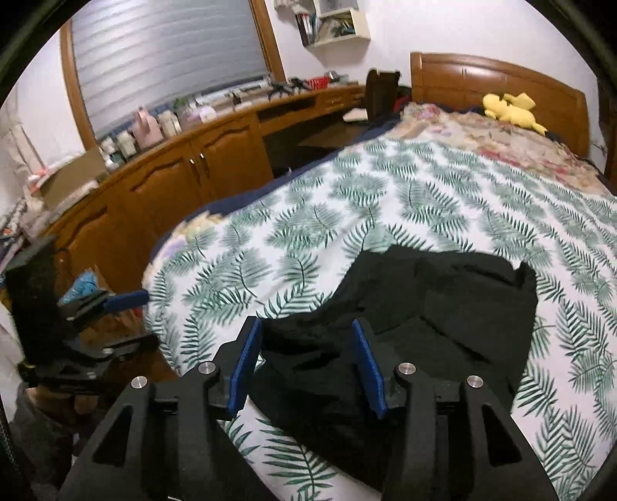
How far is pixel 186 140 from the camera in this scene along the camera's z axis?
90.9 cm

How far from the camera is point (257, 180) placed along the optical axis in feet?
4.267

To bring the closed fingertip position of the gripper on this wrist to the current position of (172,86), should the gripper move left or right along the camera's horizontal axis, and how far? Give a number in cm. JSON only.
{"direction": "left", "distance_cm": 79.9}

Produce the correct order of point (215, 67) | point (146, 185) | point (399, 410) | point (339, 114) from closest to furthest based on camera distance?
1. point (399, 410)
2. point (146, 185)
3. point (215, 67)
4. point (339, 114)

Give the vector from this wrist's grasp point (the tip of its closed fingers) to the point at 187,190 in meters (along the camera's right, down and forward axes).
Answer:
(-0.540, -0.362, 0.887)

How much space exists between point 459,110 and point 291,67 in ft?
4.561

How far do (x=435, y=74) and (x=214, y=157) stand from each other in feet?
5.333

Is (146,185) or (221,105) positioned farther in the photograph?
(221,105)

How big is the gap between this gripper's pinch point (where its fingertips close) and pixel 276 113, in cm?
152.3

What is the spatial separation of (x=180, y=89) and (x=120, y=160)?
60.3cm

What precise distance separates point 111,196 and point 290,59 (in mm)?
1770

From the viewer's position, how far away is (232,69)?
49.88 inches

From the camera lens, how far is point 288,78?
5.242 ft

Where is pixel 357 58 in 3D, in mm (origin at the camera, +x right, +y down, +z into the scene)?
(461, -1680, 1445)

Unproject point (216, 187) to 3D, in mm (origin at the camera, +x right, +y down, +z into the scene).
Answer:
(-430, -358, 1123)

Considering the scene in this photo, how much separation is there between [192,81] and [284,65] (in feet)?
2.704

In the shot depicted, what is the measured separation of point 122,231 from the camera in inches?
32.63

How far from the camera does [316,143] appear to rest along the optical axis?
4.577ft

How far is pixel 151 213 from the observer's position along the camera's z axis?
91.7 centimetres

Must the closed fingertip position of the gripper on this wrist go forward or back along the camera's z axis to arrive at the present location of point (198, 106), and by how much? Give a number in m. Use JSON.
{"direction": "forward", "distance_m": 1.106}

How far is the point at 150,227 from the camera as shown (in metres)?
0.934

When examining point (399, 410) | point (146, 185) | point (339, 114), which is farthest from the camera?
point (339, 114)

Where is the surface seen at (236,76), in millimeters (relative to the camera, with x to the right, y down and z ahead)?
(-470, -1319, 1322)

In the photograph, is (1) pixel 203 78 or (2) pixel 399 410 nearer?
(2) pixel 399 410

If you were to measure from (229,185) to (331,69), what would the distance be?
1.535 meters

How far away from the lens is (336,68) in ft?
5.282

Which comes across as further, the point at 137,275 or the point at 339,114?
the point at 339,114
